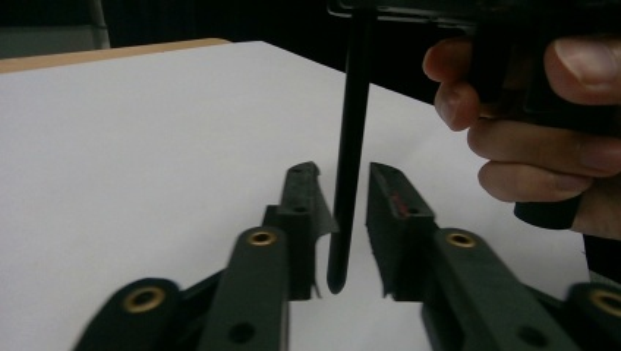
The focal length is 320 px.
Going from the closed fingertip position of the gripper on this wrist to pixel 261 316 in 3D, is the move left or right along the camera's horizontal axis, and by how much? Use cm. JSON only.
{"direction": "left", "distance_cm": 1.7}

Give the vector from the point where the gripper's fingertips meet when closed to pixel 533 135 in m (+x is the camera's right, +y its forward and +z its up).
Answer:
(0.080, 0.013, 0.024)

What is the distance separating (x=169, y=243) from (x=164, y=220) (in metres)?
0.020

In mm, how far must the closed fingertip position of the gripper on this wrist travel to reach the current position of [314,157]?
168

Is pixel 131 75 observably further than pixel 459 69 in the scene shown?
Yes

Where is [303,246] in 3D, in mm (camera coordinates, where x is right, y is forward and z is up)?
(-2, 75, -17)

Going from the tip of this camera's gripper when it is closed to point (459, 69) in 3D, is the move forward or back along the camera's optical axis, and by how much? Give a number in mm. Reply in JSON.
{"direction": "forward", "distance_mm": 20}

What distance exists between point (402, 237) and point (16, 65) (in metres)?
0.474

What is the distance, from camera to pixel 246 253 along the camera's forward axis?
0.211 ft

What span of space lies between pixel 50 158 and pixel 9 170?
0.072 feet

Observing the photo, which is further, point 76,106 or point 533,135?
point 76,106

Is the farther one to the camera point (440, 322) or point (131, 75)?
point (131, 75)

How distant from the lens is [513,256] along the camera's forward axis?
22.1 cm

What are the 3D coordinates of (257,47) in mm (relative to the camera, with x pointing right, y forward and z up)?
(-88, 522, 212)

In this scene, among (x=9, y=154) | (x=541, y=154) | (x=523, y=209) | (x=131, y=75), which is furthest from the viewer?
(x=131, y=75)

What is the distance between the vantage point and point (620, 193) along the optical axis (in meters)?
0.130

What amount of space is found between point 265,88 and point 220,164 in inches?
6.80

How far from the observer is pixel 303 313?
15.7 centimetres

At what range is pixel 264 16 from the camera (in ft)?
4.275

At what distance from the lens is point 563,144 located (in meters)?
0.120

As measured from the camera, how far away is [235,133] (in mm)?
287

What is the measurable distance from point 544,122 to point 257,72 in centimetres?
36.5

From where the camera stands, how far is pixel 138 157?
0.234 meters

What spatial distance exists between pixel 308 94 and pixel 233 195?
21.9 cm

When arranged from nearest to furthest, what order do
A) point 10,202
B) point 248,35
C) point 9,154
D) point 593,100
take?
point 593,100 → point 10,202 → point 9,154 → point 248,35

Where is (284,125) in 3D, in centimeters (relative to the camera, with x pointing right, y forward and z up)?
(-2.6, 31.9, 5.1)

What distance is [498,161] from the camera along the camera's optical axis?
0.471 feet
